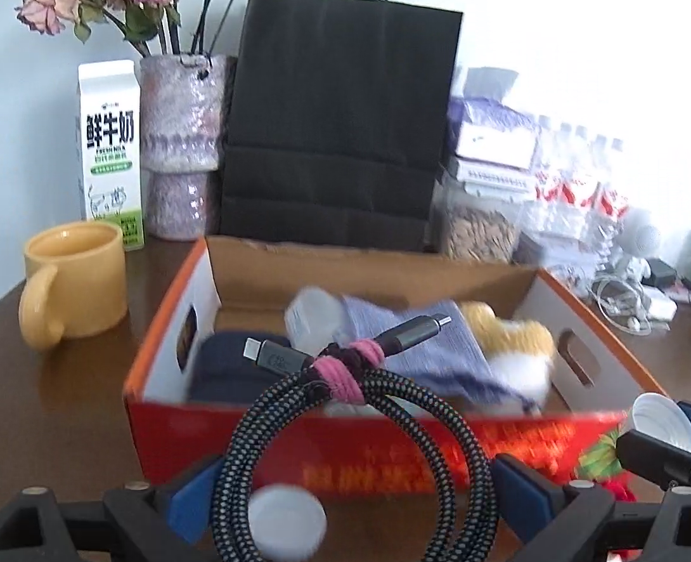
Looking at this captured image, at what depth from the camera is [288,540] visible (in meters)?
0.204

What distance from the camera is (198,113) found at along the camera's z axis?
0.523 metres

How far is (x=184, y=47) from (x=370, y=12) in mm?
245

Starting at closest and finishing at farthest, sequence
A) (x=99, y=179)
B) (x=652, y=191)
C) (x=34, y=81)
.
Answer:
1. (x=99, y=179)
2. (x=34, y=81)
3. (x=652, y=191)

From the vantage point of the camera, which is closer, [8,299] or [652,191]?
[8,299]

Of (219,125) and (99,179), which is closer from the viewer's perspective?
(99,179)

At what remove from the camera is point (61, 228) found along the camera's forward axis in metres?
0.394

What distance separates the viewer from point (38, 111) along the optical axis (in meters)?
0.612

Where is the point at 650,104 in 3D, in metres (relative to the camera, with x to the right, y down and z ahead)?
(0.474, -0.298, 0.602)

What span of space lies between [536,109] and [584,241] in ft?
0.696

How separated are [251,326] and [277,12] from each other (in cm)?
36.7

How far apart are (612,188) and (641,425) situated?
0.551 m

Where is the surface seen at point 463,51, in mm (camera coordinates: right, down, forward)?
(159, -325, 592)

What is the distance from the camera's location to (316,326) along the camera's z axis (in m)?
0.317

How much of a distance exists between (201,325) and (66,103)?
51.6cm

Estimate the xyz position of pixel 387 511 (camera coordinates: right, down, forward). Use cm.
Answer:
(2.3, 12.8, 24.2)

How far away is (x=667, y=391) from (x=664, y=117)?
47.4 cm

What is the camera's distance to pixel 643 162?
2.100ft

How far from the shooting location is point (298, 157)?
553 mm

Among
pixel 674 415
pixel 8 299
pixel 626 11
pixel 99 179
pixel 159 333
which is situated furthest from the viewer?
pixel 626 11

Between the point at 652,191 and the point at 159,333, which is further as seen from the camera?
the point at 652,191

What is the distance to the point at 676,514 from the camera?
6.8cm

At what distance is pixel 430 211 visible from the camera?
0.606 metres
